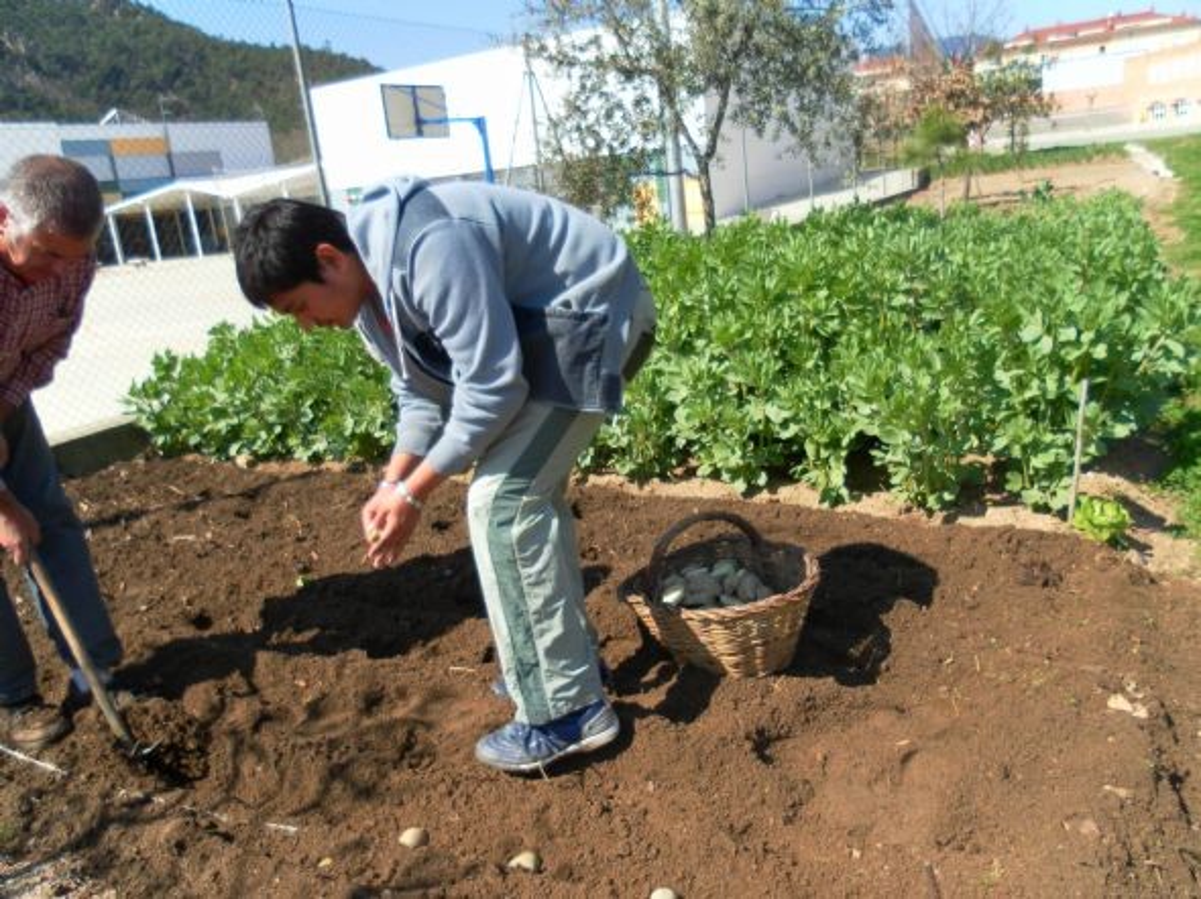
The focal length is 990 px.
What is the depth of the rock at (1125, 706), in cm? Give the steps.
Edge pixels: (1106, 699), (1149, 713)
Real size ~ 13.0 cm
Apparent size = sqrt((1149 - 1106)**2 + (713 - 699)**2) = 45 px
Distance = focal length * real size / apparent size = 990 * 13.0 / 45 = 286.0 cm
